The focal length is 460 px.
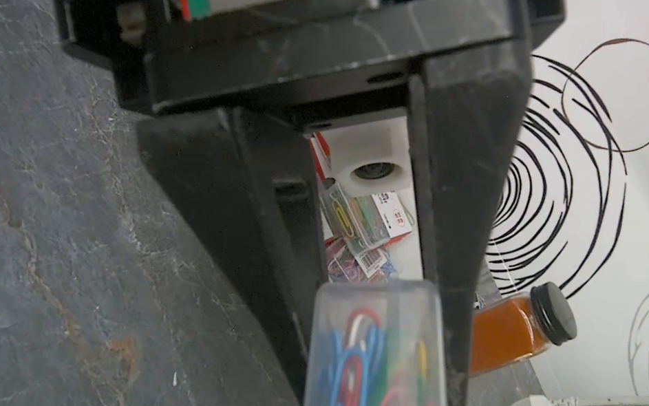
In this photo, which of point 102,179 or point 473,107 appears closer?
point 473,107

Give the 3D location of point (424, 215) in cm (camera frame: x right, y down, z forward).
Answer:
(2.0, 0.2, 9.0)

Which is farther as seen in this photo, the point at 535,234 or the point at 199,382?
the point at 535,234

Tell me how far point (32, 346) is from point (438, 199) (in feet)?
0.598

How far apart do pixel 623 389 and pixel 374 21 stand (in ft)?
1.852

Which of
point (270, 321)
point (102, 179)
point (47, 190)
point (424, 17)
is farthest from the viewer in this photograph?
point (102, 179)

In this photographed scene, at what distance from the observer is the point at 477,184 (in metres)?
0.084

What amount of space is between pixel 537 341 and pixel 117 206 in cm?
28.8

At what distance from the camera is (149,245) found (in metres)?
0.249

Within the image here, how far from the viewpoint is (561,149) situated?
1.765ft

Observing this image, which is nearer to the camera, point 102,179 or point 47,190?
point 47,190

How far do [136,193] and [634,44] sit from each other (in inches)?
21.05

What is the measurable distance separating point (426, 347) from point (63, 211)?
8.15 inches

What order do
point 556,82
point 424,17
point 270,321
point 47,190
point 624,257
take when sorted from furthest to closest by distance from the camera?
point 556,82 → point 624,257 → point 47,190 → point 270,321 → point 424,17

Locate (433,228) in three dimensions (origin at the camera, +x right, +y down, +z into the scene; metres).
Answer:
(0.022, 0.005, 0.088)

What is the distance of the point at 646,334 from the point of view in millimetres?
472

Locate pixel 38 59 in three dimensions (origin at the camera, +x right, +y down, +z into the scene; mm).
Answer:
(-146, -69, 256)

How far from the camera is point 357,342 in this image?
0.245 ft

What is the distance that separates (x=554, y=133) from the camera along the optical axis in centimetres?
54.4

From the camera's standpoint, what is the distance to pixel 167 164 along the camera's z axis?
0.091m

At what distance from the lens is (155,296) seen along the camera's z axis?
238 millimetres

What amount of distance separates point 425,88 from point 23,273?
0.637 ft

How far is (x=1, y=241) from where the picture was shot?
20.5 centimetres
